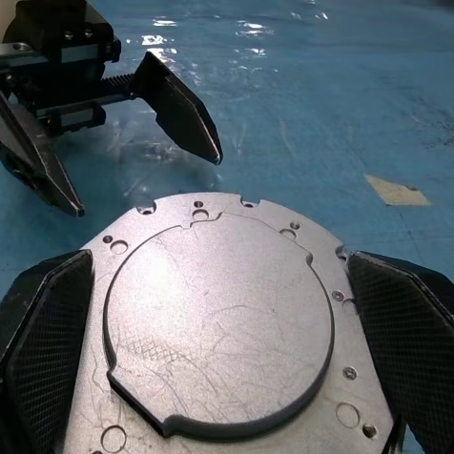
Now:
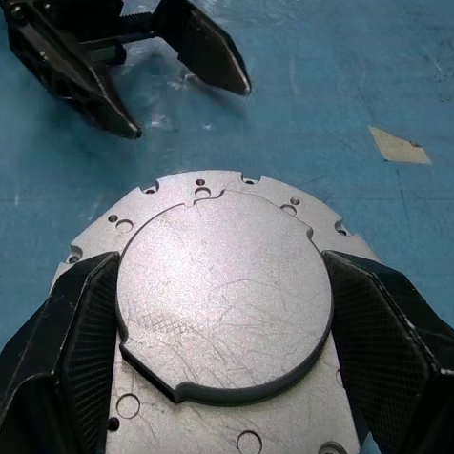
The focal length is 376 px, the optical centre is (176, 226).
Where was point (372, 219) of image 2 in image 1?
hidden
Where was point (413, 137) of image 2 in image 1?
[408, 182]
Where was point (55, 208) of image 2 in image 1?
hidden
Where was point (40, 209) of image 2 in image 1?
hidden
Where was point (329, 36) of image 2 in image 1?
[311, 100]
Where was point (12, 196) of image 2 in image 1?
[22, 266]
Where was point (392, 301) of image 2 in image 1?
on the gripper
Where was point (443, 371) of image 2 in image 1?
on the gripper
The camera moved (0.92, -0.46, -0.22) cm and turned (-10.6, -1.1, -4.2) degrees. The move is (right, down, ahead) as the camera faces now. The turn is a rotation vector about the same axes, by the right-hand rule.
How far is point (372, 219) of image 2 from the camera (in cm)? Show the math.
Same point in image 1: hidden, so can't triangulate
Depth ≈ 16.6 cm
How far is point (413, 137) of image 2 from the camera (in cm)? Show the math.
Same point in image 1: (408, 182)
Lens distortion: small
Corrected for the turn = (408, 182) rotated by (10.6, 1.1, 4.2) degrees = (432, 127)
Disparity in x = 432 − 413 = 19 px
Pixels from centre = 432 − 176 = 256 px
Depth = (focal length × move right − pixels from centre × move ahead) / disparity = (376 × 0.92 − 256 × (-0.22)) / 19 = (345.92 − (-56.32)) / 19 = 402.24 / 19 = 21.2 cm
